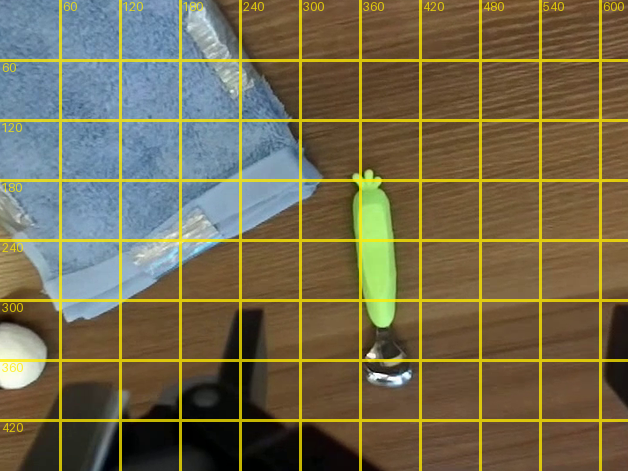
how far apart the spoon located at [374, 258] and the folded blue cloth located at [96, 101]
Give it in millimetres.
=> 165 millimetres
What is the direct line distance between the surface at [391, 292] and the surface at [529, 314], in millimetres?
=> 88 millimetres
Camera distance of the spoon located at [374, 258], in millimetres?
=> 351 millimetres
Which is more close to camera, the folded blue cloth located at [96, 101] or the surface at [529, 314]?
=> The folded blue cloth located at [96, 101]
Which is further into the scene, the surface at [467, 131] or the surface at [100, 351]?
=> The surface at [100, 351]
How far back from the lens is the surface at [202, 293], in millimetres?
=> 380 millimetres
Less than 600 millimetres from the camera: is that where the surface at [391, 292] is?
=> Yep
